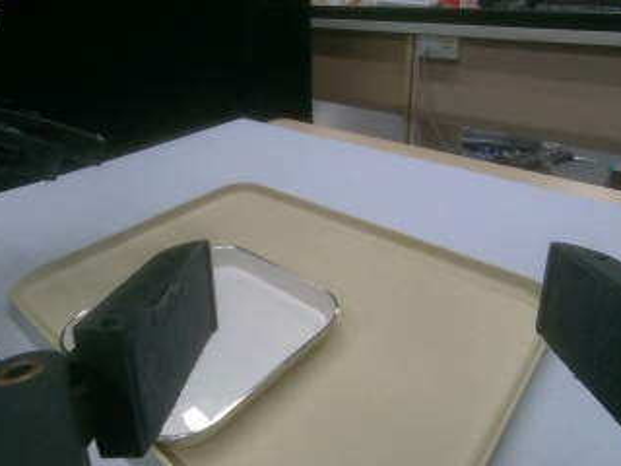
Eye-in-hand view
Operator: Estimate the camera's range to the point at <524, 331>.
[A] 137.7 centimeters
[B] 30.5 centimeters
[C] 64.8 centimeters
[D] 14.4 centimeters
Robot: [B] 30.5 centimeters
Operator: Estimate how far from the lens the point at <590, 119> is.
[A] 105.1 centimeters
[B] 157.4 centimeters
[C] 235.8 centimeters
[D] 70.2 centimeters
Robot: [A] 105.1 centimeters
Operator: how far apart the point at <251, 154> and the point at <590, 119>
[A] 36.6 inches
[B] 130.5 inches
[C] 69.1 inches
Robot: [A] 36.6 inches
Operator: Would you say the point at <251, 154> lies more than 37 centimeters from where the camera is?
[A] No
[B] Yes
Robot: [B] Yes
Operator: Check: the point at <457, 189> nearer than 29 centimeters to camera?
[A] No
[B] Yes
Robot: [A] No
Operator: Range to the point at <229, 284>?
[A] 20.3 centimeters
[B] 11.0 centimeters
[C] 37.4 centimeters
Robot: [C] 37.4 centimeters
